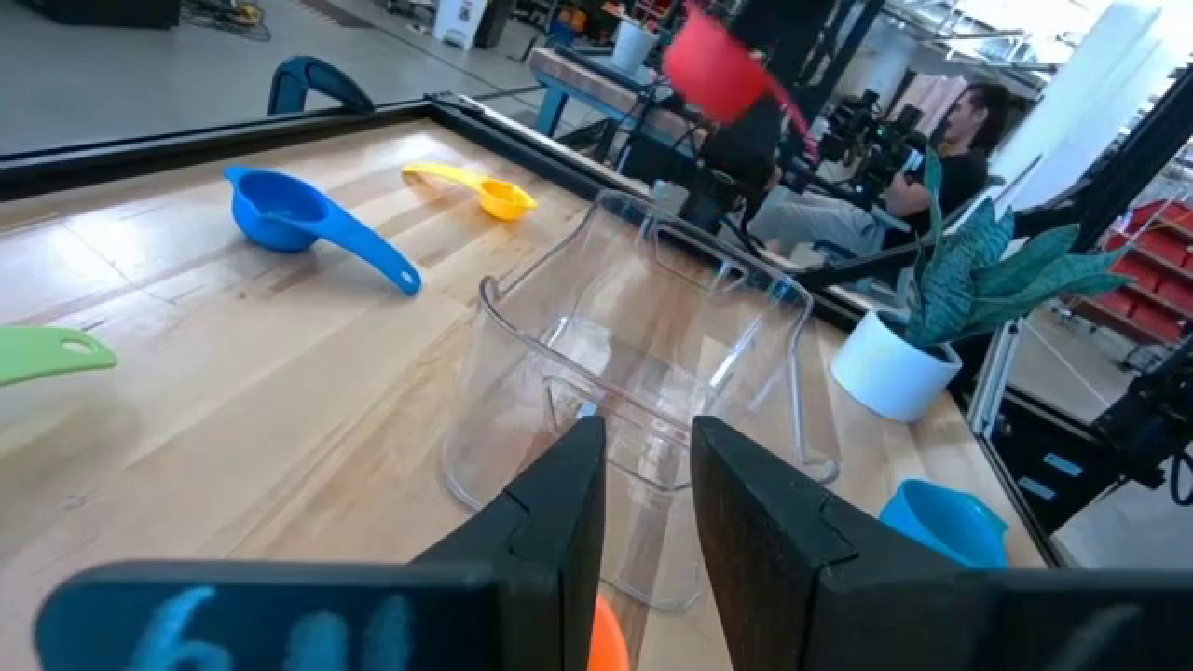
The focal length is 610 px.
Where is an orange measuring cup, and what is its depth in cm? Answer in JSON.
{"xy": [507, 202], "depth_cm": 58.8}
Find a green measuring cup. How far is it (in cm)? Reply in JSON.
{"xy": [43, 351], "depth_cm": 23.7}
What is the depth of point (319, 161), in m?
0.536
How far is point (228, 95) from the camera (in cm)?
272.7
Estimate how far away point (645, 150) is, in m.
1.811
